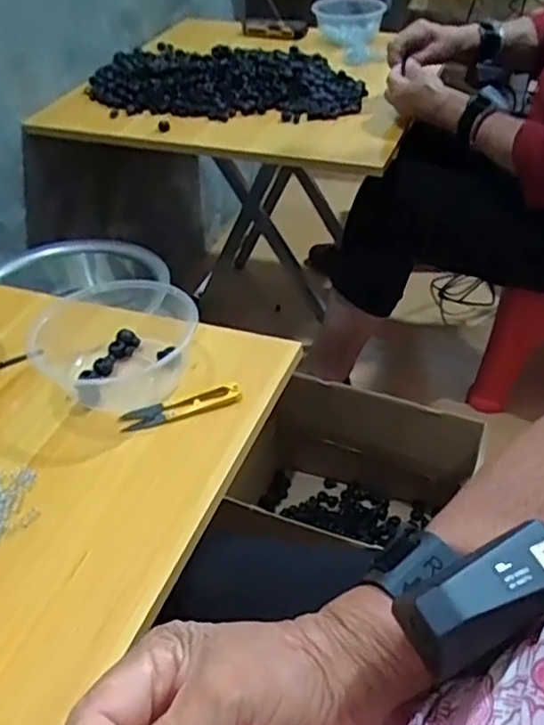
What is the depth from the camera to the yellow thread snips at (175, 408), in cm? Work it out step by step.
Opposite edges: (121, 426), (240, 391)
True span across the view ≈ 11.1 cm
Apparent span = √((240 - 121)² + (426 - 391)²) = 124 px
Focal length ≈ 640 px
Depth = focal length × true span / apparent span = 640 × 11.1 / 124 = 57.3 cm
